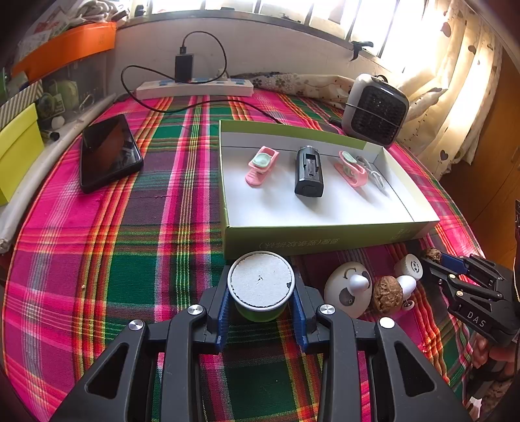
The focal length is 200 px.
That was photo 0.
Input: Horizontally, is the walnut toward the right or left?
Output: Right.
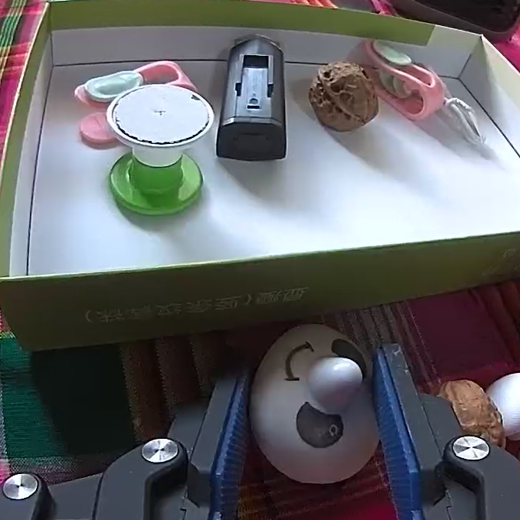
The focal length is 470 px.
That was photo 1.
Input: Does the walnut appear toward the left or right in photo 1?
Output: Right.
